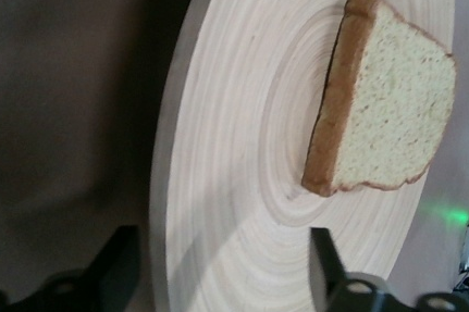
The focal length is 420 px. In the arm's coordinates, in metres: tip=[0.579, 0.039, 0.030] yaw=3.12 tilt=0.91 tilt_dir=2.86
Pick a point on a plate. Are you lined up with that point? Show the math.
Plate: at (258, 120)
Where the gripper would land if lowered vertically: (211, 255)
Gap right in the picture ≈ 0.045 m
Gap up in the picture ≈ 0.043 m
Picture right, in the arm's axes = (cos(yaw), sin(yaw)) = (cos(3.12), sin(3.12)) = (-1.000, 0.022)
Picture up, in the arm's axes = (-sin(yaw), cos(yaw)) = (-0.022, -1.000)
Move = gap right · picture right + gap up · picture up = 0.045 · (-1.000, 0.022) + 0.043 · (-0.022, -1.000) = (-0.046, -0.042) m
Goal = tip + move = (0.579, 0.039) + (-0.046, -0.042) = (0.533, -0.003) m
Length of the move = √((-0.046)² + (-0.042)²) = 0.062 m
Lined up (within 0.02 m)? 0.062 ≥ 0.02, so no
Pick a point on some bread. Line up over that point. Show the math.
Bread: at (387, 108)
Where the gripper would land if lowered vertically: (211, 255)
Gap right in the picture ≈ 0.145 m
Gap up in the picture ≈ 0.027 m
Picture right, in the arm's axes = (cos(yaw), sin(yaw)) = (cos(3.12), sin(3.12)) = (-1.000, 0.022)
Picture up, in the arm's axes = (-sin(yaw), cos(yaw)) = (-0.022, -1.000)
Move = gap right · picture right + gap up · picture up = 0.145 · (-1.000, 0.022) + 0.027 · (-0.022, -1.000) = (-0.146, -0.024) m
Goal = tip + move = (0.579, 0.039) + (-0.146, -0.024) = (0.433, 0.015) m
Length of the move = √((-0.146)² + (-0.024)²) = 0.148 m
Lined up already (within 0.02 m)? 0.148 ≥ 0.02, so no
